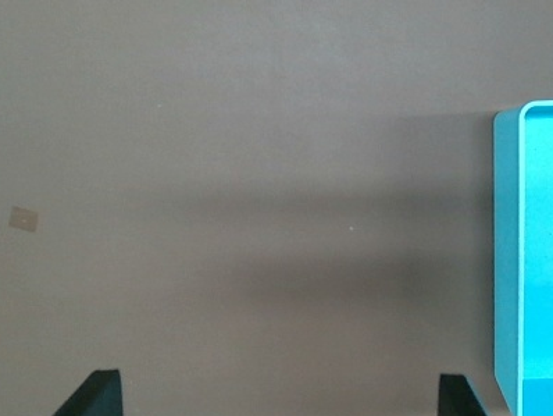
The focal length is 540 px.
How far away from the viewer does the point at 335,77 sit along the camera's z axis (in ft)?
1.783

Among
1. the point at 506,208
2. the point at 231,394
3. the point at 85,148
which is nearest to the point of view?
the point at 506,208

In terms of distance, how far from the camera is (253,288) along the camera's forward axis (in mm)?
592

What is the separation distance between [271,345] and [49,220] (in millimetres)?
276

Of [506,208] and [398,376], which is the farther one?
[398,376]

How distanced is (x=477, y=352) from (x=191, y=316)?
319 millimetres

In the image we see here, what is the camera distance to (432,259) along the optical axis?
1.869 ft

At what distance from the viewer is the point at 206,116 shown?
56.2 centimetres

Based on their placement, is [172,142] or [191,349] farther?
[191,349]

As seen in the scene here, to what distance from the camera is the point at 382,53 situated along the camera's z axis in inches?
21.06

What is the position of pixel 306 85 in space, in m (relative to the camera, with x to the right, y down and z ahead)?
(0.031, -0.125, 0.547)

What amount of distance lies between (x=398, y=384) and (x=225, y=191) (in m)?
0.288

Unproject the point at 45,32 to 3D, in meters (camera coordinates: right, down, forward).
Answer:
(-0.235, -0.179, 0.560)

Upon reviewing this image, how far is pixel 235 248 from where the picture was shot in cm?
58.5

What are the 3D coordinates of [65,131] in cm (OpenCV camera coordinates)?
(-21.9, -8.0, 57.7)

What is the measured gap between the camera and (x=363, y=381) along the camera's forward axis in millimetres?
602

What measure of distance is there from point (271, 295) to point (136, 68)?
0.277m

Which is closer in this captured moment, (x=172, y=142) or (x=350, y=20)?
(x=350, y=20)

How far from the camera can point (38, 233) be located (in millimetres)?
601

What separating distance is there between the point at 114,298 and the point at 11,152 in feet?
0.619

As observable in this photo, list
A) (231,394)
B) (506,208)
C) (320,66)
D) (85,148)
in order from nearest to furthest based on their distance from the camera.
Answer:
1. (506,208)
2. (320,66)
3. (85,148)
4. (231,394)

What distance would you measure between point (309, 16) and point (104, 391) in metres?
0.466

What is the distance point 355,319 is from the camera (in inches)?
23.20
